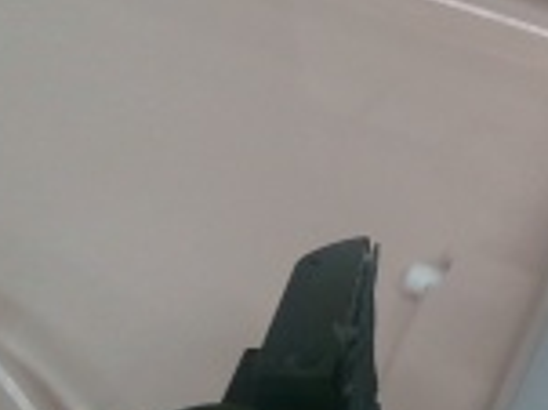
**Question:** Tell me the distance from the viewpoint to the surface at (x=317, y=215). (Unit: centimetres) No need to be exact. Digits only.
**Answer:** 17

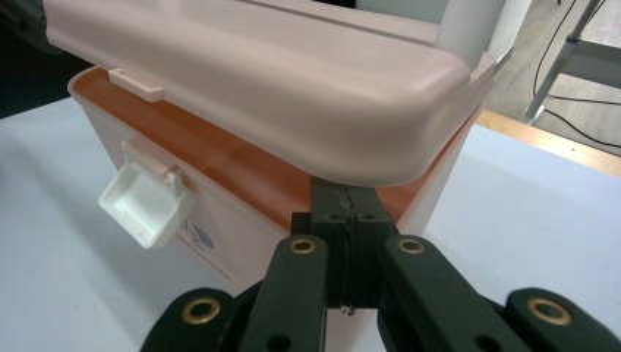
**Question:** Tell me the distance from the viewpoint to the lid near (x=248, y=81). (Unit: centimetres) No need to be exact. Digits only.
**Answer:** 8

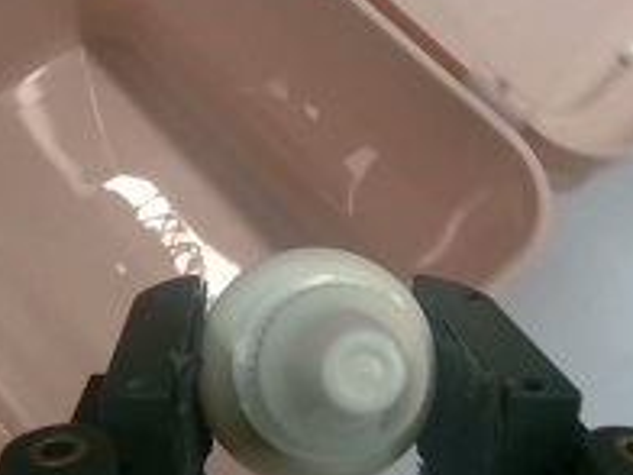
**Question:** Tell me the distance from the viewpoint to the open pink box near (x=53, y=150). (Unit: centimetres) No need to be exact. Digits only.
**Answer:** 31

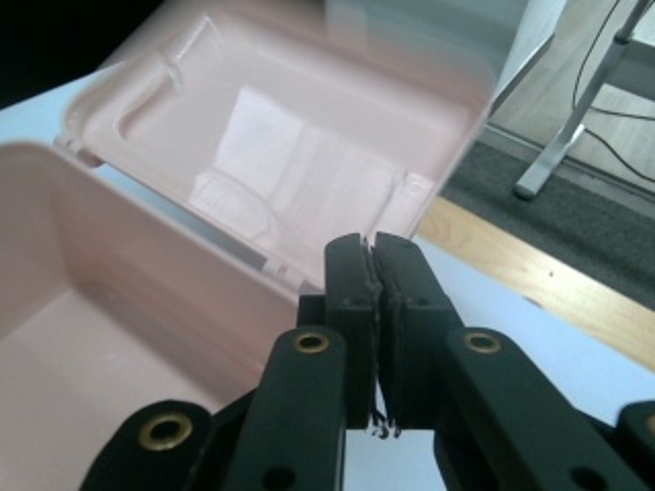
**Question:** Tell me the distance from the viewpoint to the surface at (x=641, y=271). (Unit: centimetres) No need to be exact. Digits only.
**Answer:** 123

